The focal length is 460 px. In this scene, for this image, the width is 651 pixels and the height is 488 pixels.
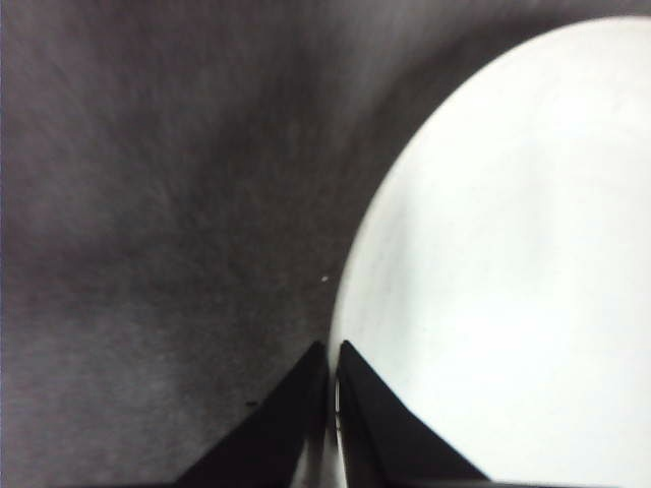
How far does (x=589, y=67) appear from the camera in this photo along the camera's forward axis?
13.5cm

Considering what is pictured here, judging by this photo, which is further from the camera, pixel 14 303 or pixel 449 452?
pixel 14 303

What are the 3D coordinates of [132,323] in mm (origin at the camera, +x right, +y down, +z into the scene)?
(-64, 25, 147)

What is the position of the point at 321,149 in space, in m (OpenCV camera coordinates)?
(-0.004, -0.032, 0.155)

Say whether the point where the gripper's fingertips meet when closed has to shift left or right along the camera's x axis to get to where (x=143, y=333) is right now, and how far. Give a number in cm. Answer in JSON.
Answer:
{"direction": "left", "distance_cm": 6.1}

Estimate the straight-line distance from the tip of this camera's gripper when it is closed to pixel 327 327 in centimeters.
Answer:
3.5

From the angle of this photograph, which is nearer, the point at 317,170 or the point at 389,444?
the point at 389,444

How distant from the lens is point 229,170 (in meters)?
0.151

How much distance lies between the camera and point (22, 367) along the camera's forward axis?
0.468ft

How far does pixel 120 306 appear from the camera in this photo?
14.7 centimetres

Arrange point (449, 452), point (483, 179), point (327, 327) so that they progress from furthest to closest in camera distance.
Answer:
point (327, 327)
point (483, 179)
point (449, 452)

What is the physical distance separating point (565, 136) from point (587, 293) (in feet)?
0.168

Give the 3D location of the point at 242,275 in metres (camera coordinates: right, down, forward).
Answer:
(-0.030, 0.010, 0.152)

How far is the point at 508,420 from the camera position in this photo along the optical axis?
0.471 ft

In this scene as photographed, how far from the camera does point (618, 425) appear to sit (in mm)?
157

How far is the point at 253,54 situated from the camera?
150 millimetres

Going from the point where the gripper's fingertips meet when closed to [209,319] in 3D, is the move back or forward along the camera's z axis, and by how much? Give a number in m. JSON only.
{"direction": "forward", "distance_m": 0.028}

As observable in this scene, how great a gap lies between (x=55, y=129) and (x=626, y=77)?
0.575 ft

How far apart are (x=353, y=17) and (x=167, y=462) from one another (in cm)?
15.8

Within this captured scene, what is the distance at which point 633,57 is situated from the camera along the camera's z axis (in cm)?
13.9

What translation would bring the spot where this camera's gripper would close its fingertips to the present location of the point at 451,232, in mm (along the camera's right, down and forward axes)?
(33, -33, 12)

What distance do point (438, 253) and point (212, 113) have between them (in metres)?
0.084

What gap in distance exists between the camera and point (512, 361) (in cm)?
14.4

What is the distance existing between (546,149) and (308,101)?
0.252 feet

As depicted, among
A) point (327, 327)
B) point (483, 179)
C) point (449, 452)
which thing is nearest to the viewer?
point (449, 452)

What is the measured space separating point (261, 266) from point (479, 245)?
70mm
